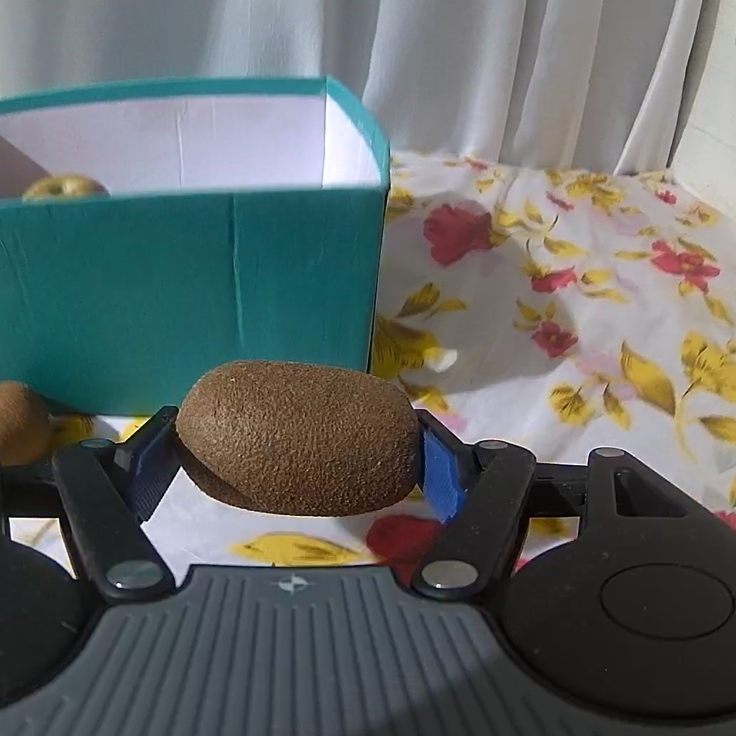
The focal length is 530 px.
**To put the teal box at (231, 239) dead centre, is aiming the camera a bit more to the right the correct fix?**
no

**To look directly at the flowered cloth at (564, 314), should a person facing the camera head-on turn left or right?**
left

